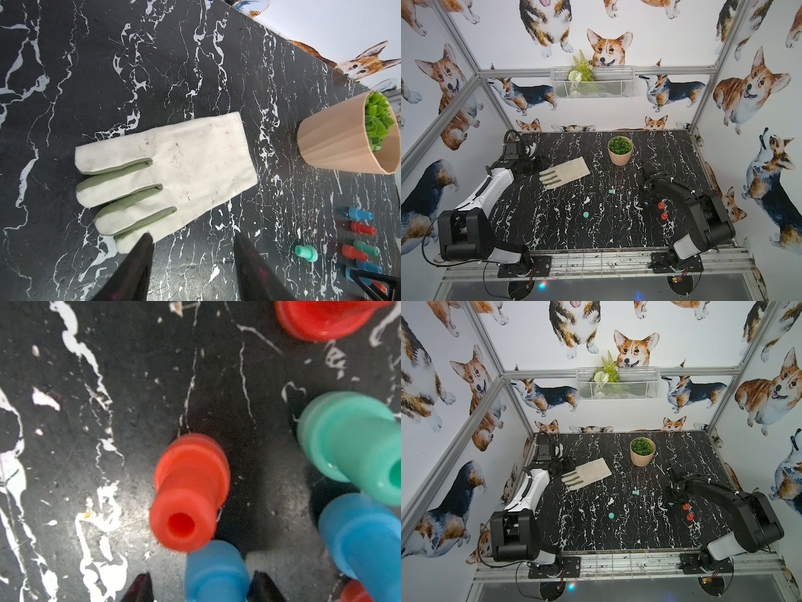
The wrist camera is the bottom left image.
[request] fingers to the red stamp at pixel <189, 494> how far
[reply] 49 mm
